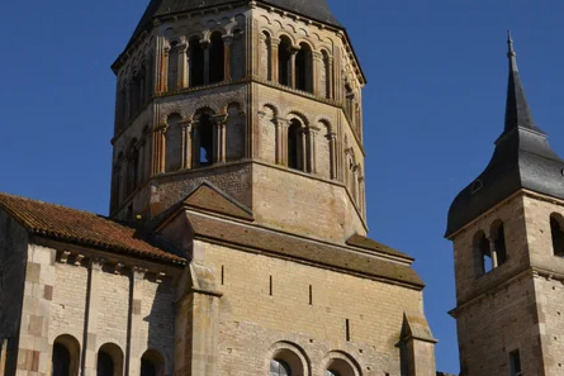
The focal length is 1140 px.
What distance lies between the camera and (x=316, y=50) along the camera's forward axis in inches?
1397

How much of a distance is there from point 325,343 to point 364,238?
4.64 meters

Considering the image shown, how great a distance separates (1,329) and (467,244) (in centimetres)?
1766

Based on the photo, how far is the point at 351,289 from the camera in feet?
102

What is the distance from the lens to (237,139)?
109 ft

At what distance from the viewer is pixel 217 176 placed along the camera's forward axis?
32634 millimetres

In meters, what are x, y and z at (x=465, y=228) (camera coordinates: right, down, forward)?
(6.34, 1.40, 39.39)

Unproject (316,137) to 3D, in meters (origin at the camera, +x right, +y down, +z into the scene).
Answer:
(1.02, -1.51, 34.09)

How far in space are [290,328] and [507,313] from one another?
947 cm

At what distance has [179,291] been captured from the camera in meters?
28.6

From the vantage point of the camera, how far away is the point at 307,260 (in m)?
30.7

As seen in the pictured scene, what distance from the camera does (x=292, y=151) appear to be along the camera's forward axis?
3414 cm

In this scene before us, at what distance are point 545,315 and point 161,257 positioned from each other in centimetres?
1274

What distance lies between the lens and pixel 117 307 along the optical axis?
27.8 m

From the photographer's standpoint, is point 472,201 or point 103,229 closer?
point 103,229

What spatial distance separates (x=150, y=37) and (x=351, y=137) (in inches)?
276

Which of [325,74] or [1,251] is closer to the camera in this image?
[1,251]

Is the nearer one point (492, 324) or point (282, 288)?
point (282, 288)

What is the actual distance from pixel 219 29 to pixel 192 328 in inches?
433

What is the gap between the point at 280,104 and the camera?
3387 centimetres

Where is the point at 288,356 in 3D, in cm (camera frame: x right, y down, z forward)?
(16, 432, 2929)
